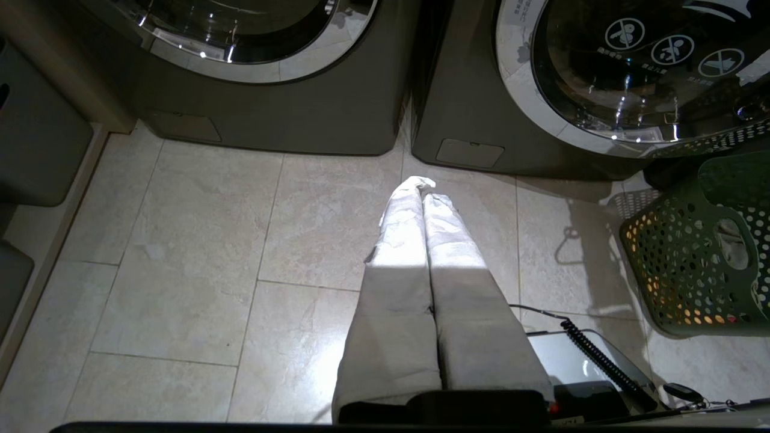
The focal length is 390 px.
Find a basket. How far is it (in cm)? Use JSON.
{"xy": [691, 264], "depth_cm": 87.5}
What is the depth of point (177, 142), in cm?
114.7
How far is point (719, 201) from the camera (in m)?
1.03
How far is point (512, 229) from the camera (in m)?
1.11
